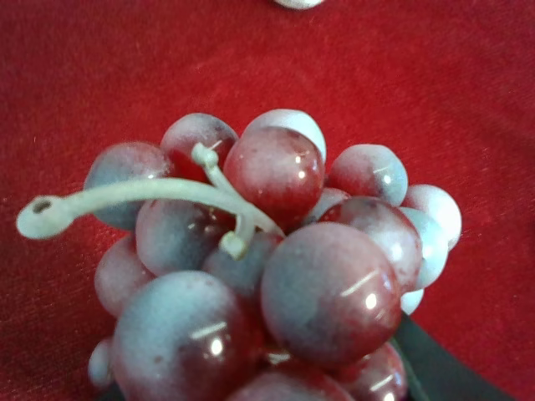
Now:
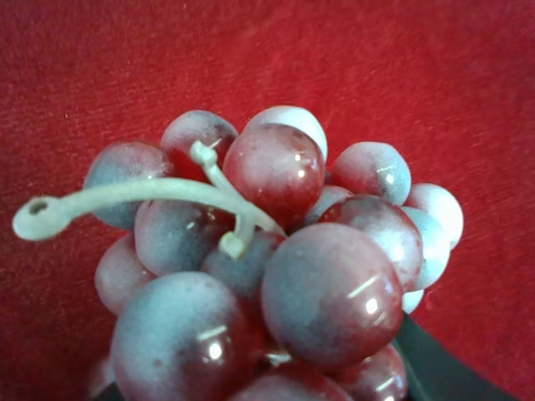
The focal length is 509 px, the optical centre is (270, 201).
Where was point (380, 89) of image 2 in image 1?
[315, 113]
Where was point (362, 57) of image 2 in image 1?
[298, 85]
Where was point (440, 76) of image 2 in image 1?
[368, 100]
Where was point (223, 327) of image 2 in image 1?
moved
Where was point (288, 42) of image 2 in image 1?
[232, 74]
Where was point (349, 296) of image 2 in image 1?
moved
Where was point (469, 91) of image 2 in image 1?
[394, 112]
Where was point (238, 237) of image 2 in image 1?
moved
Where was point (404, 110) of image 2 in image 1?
[336, 130]
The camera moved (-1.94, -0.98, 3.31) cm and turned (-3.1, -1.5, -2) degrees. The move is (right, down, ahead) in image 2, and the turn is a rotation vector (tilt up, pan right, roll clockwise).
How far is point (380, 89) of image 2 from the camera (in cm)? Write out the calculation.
Same point in image 1: (315, 113)
Lens distortion: small
Without the rotation = (315, 113) rotated by (3.1, 1.5, 2) degrees = (333, 86)
Shift in x = 333 - 380 = -47 px
Pixels from centre = 333 - 270 = 63 px
Depth = (focal length * move right - pixels from centre * move ahead) / shift = (509 * (-1.94) - 63 * 3.31) / (-47) = (-987.46 - 208.53) / (-47) = -1195.99 / (-47) = 25.4 cm
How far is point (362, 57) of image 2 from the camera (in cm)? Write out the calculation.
Same point in image 1: (298, 85)
Lens distortion: small
Without the rotation = (298, 85) rotated by (3.1, 1.5, 2) degrees = (316, 57)
Shift in x = 316 - 362 = -46 px
Pixels from centre = 316 - 270 = 46 px
Depth = (focal length * move right - pixels from centre * move ahead) / shift = (509 * (-1.94) - 46 * 3.31) / (-46) = (-987.46 - 152.26) / (-46) = -1139.72 / (-46) = 24.8 cm
